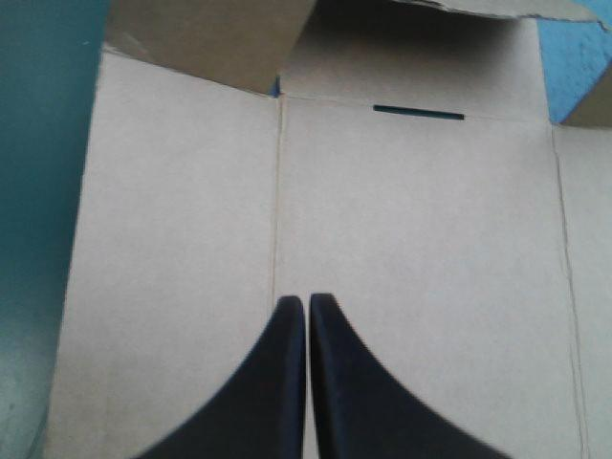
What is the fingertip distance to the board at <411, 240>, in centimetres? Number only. 16.4
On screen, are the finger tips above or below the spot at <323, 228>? below
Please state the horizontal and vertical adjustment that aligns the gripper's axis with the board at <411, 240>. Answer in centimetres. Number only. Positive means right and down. (6.2, 4.3)
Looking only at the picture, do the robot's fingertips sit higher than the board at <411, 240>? no
